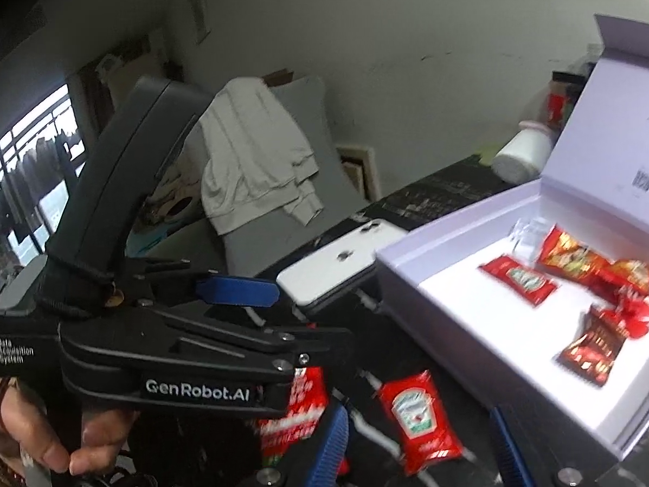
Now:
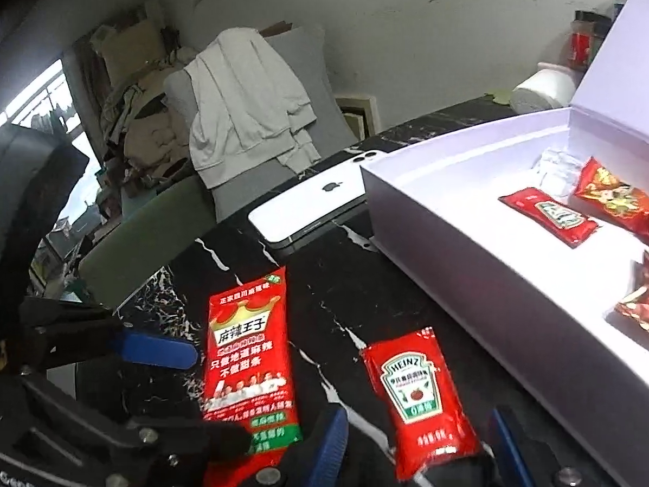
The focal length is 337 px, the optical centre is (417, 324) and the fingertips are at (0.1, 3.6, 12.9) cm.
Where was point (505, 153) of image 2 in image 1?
[486, 228]
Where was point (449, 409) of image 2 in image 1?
[441, 427]
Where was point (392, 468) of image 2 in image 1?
[402, 467]
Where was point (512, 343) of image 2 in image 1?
[482, 384]
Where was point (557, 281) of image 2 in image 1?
[518, 337]
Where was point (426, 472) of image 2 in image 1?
[427, 469]
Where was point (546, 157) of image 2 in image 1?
[518, 227]
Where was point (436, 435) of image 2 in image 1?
[431, 444]
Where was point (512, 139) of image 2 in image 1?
[492, 214]
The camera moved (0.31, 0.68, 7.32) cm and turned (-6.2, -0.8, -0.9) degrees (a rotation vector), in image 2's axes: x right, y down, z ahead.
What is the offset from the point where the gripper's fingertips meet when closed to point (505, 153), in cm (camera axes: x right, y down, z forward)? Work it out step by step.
In image 1: (486, 228)
Lens distortion: too large to triangulate
Depth by eye ≈ 23.9 cm
Right of the camera ≈ 7.1 cm
Down from the camera ≈ -13.7 cm
From the fingertips = (right, down, depth) − fingertips = (7.1, -13.7, 23.9) − (0.1, 3.6, 12.9) = (7.0, -17.3, 11.0) cm
Would the fingertips close on that exact spot? no
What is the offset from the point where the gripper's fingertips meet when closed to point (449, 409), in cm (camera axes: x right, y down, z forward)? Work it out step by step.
In image 1: (441, 427)
Lens distortion: too large to triangulate
Depth by eye ≈ 14.4 cm
Right of the camera = (x − centre x) × depth / focal length = (449 − 417) × 14.4 / 337 = 1.4 cm
Down from the camera = (y − centre y) × depth / focal length = (409 − 324) × 14.4 / 337 = 3.6 cm
From the fingertips = (right, down, depth) − fingertips = (1.4, 3.6, 14.4) − (0.1, 3.6, 12.9) = (1.3, 0.0, 1.5) cm
Would the fingertips close on that exact spot? maybe
